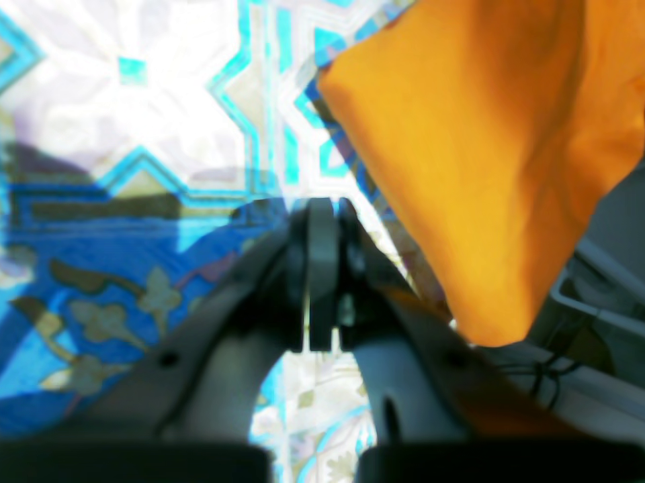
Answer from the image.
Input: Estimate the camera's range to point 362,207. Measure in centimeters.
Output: Around 14.9 centimeters.
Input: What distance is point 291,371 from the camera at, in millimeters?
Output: Roughly 144 millimeters from the viewpoint.
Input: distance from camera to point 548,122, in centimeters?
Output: It's about 16.0 centimeters away.
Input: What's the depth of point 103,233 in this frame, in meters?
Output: Point 103,233 sits about 0.101 meters away.
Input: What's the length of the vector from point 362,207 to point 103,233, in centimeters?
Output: Straight line: 9.1 centimeters.
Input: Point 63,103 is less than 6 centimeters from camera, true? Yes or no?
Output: No.
